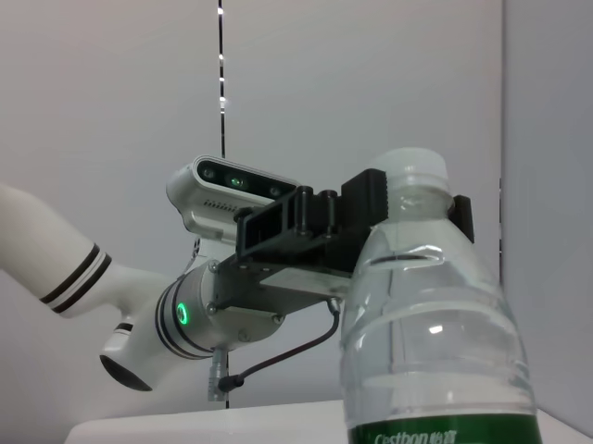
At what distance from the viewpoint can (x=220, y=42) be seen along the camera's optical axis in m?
0.773

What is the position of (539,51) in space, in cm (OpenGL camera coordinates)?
(30.8, 22.4, -73.6)

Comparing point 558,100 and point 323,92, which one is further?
point 323,92

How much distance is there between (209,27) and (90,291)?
1.514 ft

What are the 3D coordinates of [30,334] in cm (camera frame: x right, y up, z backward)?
(-35.8, -14.6, -74.4)

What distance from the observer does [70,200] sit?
0.760m

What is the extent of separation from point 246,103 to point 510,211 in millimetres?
410

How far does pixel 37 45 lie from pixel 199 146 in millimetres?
242

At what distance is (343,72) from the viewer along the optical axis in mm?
800

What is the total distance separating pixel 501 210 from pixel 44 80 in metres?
0.664

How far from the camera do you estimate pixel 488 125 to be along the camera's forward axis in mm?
832

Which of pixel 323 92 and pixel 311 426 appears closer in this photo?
pixel 311 426

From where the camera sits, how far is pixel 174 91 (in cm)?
76.9

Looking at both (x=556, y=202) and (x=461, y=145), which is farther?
(x=461, y=145)

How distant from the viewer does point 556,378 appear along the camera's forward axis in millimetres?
733

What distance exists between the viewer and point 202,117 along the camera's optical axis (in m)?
0.777

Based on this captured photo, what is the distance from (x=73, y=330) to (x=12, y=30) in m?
0.401

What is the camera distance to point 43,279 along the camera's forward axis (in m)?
0.429

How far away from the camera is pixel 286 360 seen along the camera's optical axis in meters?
0.815

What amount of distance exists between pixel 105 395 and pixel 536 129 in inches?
26.73

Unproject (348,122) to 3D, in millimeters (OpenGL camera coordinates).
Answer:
(66, 145, -806)
